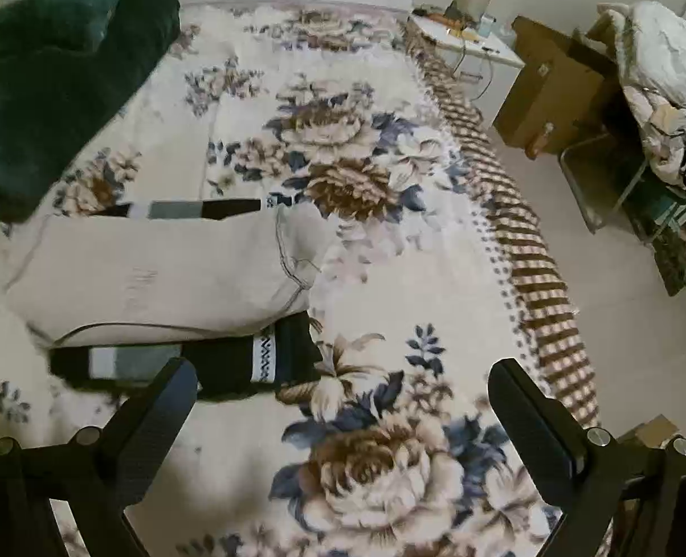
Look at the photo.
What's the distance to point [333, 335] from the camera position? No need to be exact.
40 cm.
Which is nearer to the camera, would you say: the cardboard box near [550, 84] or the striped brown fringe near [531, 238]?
The striped brown fringe.
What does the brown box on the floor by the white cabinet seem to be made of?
Cardboard
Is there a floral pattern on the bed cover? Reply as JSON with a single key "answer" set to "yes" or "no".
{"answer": "yes"}
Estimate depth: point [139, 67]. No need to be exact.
57 cm.
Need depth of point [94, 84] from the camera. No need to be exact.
46 cm.
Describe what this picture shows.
A gripper's two black fingers reach over a bed with a floral cover, where a folded pale cloth item lies on top of a dark one, with a white cabinet, a brown box and a chair piled with fabric beyond the bed.
